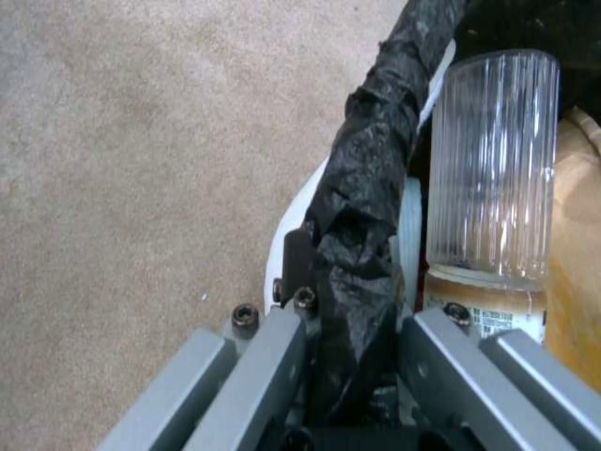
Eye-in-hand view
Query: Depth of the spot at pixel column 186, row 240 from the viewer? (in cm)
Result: 44.4 cm.
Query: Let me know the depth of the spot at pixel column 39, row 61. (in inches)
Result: 18.1 in.
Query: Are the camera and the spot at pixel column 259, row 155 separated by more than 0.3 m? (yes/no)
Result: Yes.
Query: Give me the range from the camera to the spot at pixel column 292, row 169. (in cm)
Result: 55.7 cm.
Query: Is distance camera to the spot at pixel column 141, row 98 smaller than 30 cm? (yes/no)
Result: No.
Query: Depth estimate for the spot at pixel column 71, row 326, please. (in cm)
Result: 36.0 cm.
